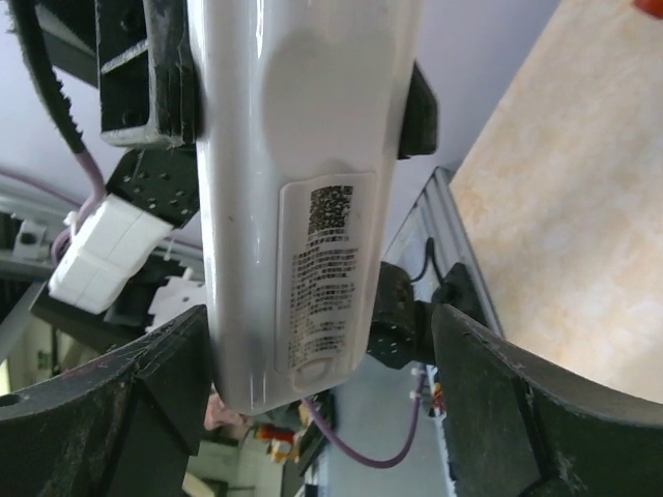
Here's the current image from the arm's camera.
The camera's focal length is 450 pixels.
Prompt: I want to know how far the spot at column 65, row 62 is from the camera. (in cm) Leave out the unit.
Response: 24.3

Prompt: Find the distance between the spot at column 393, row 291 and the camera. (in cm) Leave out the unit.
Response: 42.4

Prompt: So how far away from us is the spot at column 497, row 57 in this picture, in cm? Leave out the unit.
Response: 57.8

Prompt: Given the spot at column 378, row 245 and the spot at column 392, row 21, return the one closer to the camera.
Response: spot at column 392, row 21

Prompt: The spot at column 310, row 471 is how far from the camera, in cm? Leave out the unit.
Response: 84.6

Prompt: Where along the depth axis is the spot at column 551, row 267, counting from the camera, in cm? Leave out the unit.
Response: 38.6

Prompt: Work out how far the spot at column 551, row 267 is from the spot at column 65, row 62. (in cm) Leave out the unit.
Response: 38.4

